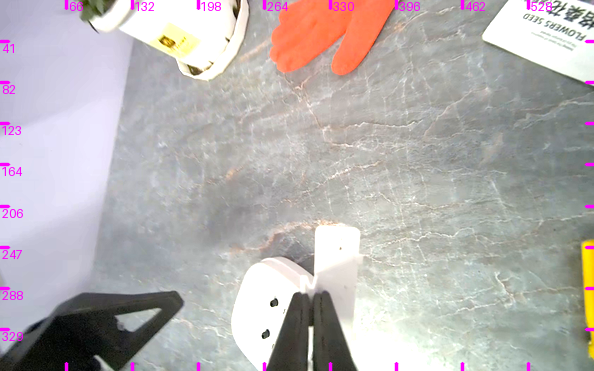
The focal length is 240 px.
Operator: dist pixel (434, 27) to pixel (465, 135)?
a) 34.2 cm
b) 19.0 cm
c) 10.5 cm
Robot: c) 10.5 cm
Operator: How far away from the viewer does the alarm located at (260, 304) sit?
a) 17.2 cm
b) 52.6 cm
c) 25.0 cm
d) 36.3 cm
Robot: c) 25.0 cm
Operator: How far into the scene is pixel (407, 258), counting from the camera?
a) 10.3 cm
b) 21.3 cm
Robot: b) 21.3 cm
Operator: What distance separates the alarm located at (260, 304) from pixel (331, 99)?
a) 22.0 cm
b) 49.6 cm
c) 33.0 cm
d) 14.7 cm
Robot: a) 22.0 cm
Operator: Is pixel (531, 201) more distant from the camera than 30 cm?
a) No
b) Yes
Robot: a) No
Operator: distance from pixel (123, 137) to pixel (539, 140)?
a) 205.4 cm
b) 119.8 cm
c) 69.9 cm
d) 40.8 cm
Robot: c) 69.9 cm
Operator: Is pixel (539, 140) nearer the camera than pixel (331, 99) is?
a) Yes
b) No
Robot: a) Yes
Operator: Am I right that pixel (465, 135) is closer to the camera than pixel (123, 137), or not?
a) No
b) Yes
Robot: b) Yes
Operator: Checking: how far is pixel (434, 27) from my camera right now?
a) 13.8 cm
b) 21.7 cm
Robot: b) 21.7 cm
